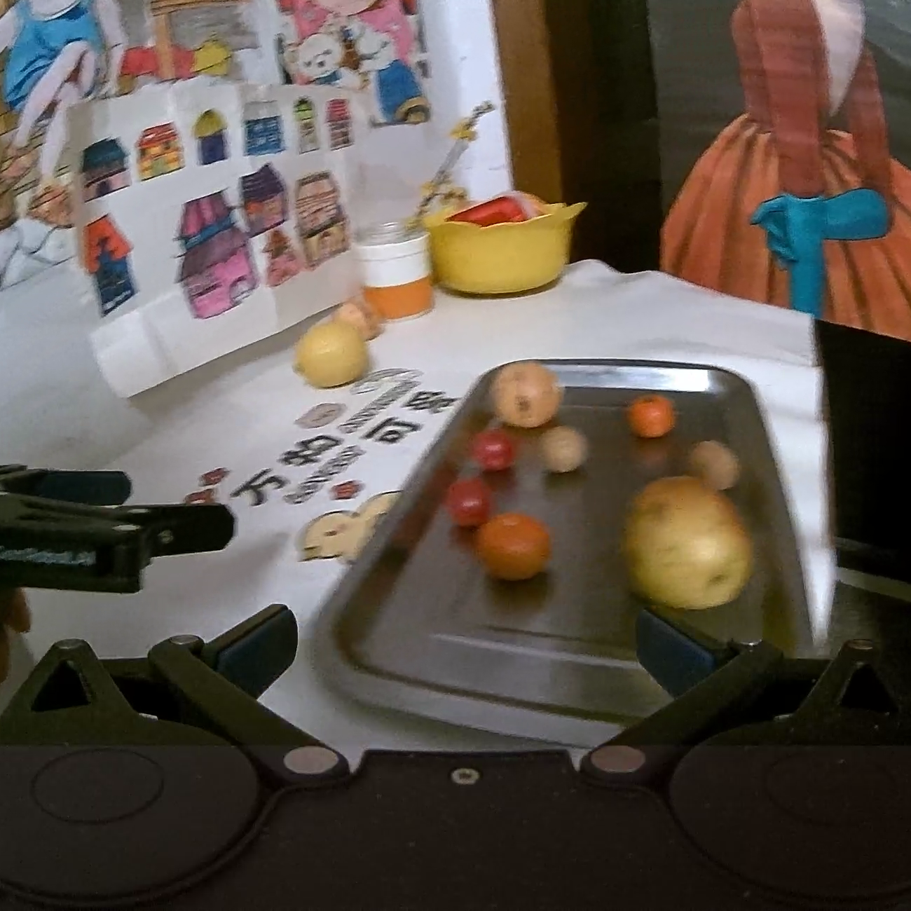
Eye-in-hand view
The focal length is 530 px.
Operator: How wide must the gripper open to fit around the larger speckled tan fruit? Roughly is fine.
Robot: The larger speckled tan fruit: about 47 mm.
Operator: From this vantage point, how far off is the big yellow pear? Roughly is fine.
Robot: Roughly 175 mm.
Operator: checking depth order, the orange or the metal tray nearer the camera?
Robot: It's the metal tray.
